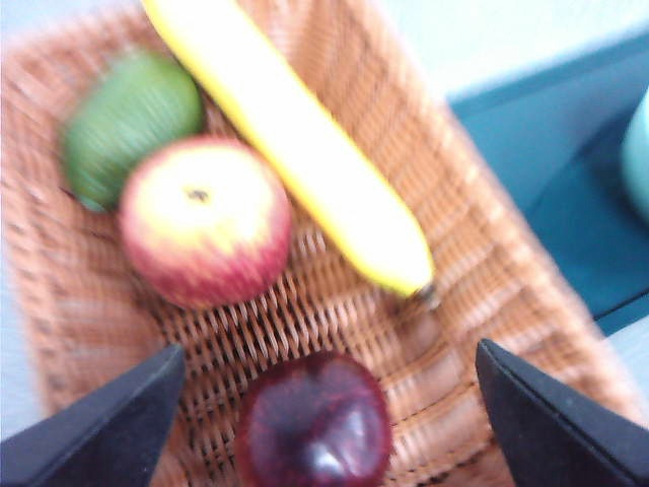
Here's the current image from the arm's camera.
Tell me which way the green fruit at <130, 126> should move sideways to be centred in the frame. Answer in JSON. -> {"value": "right"}
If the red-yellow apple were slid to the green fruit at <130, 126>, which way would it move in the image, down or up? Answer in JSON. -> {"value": "up"}
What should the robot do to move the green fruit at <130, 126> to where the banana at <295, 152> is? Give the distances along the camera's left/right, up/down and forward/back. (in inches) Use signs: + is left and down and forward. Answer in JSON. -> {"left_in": -2.9, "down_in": 0.4, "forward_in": 0.2}
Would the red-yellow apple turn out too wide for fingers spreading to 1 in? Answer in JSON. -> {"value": true}
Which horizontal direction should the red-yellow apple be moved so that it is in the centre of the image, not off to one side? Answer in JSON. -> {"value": "right"}
